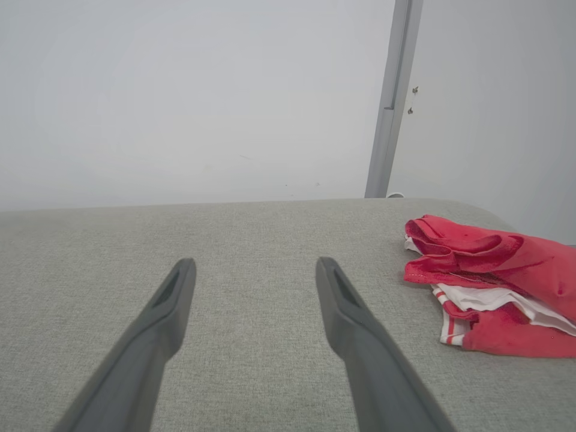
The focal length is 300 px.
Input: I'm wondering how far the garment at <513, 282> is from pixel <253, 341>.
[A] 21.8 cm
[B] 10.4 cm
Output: [A] 21.8 cm
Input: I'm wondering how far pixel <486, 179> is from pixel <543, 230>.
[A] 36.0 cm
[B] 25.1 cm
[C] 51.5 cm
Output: [B] 25.1 cm
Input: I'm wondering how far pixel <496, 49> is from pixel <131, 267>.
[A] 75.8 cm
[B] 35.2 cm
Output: [A] 75.8 cm
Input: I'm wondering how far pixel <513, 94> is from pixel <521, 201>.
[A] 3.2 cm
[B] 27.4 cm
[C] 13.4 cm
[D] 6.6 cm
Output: [B] 27.4 cm
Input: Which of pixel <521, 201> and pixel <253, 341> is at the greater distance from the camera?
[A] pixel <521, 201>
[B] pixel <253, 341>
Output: [A] pixel <521, 201>
